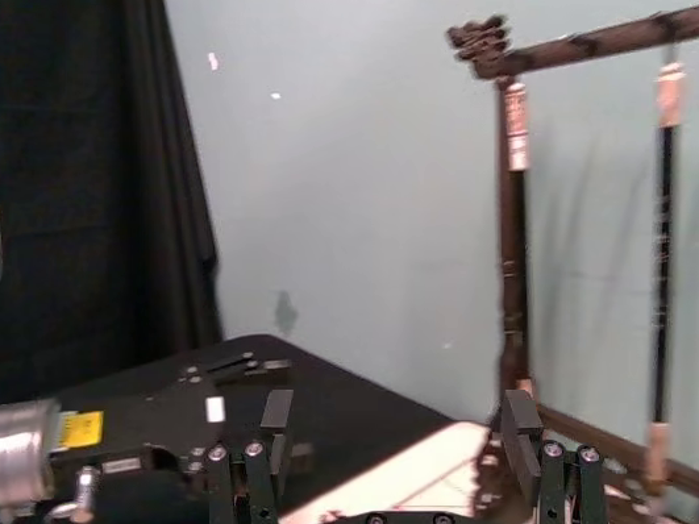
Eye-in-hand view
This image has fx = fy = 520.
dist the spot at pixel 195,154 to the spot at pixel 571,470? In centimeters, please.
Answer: Roughly 92.0 centimeters.
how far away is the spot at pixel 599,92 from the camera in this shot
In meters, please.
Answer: Roughly 0.367 meters.
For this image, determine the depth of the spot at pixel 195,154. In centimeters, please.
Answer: Roughly 95.2 centimeters.
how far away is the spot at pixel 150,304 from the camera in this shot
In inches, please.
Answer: Roughly 37.8 inches.
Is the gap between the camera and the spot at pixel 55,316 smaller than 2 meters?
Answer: Yes.
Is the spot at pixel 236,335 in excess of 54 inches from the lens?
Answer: No.
